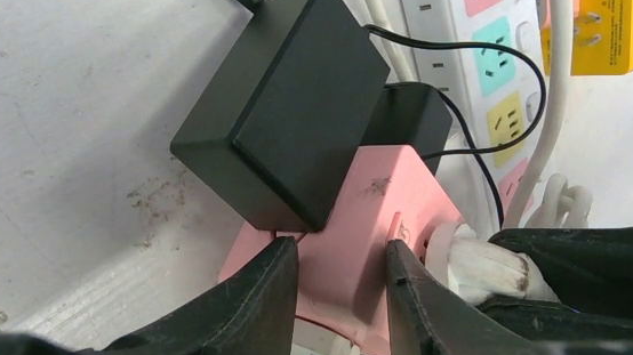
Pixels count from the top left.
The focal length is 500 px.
Q1. If crop_x is updated from the yellow cube adapter at [619, 24]'s center x to the black rectangular power adapter at [266, 142]'s center x, does the crop move toward the right or left?
A: left B: right
A1. A

Q2. Under the rule 'ignore the black rectangular power adapter at [266, 142] unless it is the farther of it and the yellow cube adapter at [619, 24] from the lens', is the black rectangular power adapter at [266, 142] ignored?
A: yes B: no
A2. A

Q3. To move the black rectangular power adapter at [266, 142] onto the spot of the yellow cube adapter at [619, 24] by the shortest path, which way does it go in the image, left or right?
A: right B: left
A3. A

Q4. Would a line sliding down from the top of the photo reach the yellow cube adapter at [619, 24] before the black rectangular power adapter at [266, 142]?
A: yes B: no
A4. A

Q5. Reading the picture upward from its lower edge, which comes last, the black rectangular power adapter at [266, 142] or the yellow cube adapter at [619, 24]?
A: the yellow cube adapter B: the black rectangular power adapter
A5. A

